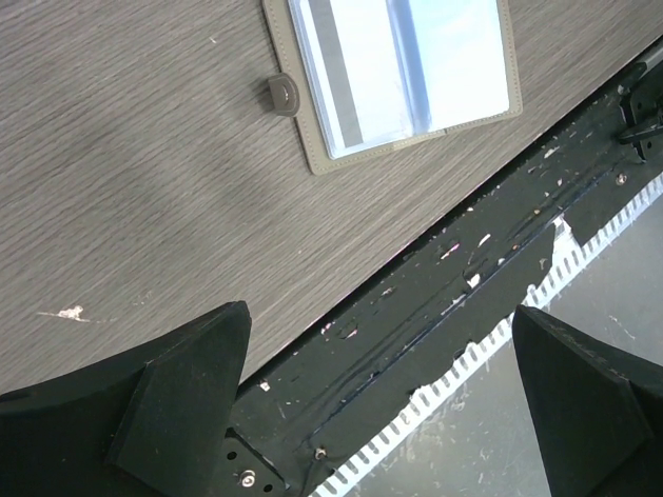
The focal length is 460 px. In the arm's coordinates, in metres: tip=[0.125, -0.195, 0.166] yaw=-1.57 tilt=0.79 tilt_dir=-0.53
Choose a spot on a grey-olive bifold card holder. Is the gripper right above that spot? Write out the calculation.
Grey-olive bifold card holder: pixel (398, 67)
Going straight down, the gripper lands at: (267, 237)
Offset right in the picture ~ 0.082 m
Offset up in the picture ~ 0.105 m
Picture right, in the arm's axes = (cos(yaw), sin(yaw)) = (cos(-1.57), sin(-1.57)) = (0.001, -1.000)
Picture up, in the arm's axes = (-sin(yaw), cos(yaw)) = (1.000, 0.001)
Move = offset right * picture right + offset up * picture up = 0.082 * (0.001, -1.000) + 0.105 * (1.000, 0.001) = (0.105, -0.082) m
New position = tip + move = (0.125, -0.195) + (0.105, -0.082) = (0.230, -0.277) m
Distance to move = sqrt(0.105**2 + (-0.082)**2) = 0.133 m
Lined up (within 0.02 m)? 0.133 >= 0.02, so no
